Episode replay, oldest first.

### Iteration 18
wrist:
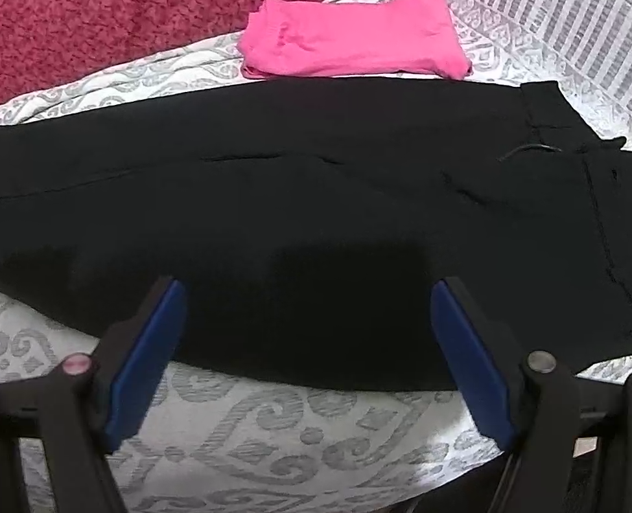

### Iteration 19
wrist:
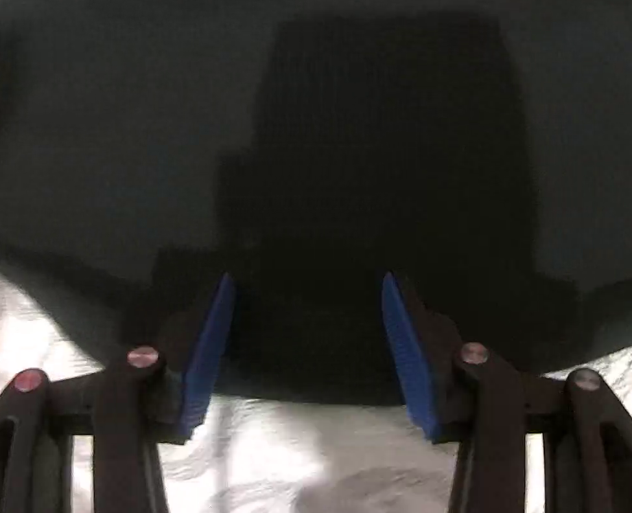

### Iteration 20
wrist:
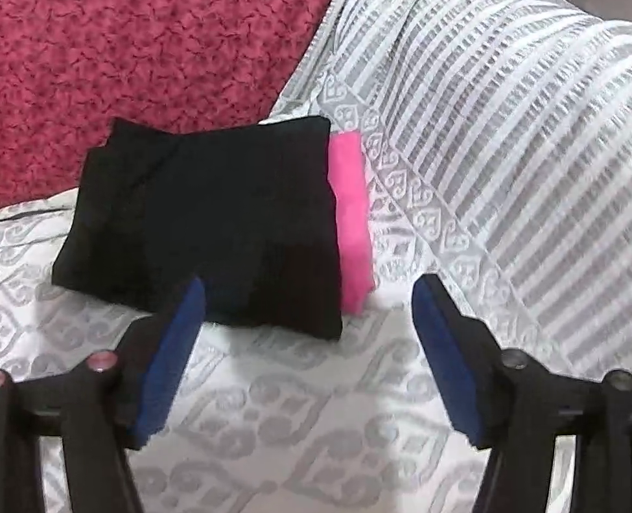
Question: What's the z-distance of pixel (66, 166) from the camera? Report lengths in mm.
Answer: 434

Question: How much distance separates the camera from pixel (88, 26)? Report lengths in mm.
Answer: 323

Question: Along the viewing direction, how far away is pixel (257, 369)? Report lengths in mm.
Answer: 312

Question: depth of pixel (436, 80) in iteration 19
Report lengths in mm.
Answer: 124

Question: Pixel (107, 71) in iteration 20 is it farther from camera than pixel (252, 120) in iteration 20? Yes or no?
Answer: No

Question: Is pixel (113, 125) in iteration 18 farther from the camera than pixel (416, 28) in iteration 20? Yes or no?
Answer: Yes

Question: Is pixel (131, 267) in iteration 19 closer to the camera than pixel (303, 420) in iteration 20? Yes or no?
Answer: Yes

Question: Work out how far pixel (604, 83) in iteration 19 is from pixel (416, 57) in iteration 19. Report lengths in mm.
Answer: 79

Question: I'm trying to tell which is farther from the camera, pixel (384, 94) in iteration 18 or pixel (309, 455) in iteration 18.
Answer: pixel (384, 94) in iteration 18

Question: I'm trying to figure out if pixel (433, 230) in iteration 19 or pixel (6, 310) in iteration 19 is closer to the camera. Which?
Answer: pixel (433, 230) in iteration 19

